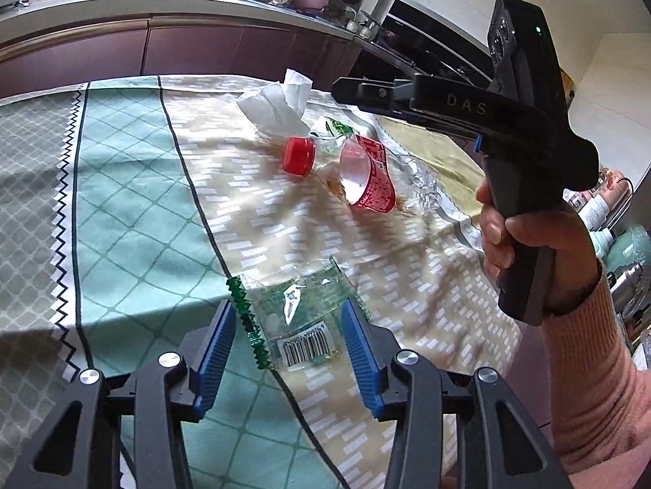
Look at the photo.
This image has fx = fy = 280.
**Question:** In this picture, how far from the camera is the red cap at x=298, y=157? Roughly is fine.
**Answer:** around 21 cm

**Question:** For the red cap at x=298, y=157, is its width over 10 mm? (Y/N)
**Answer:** Y

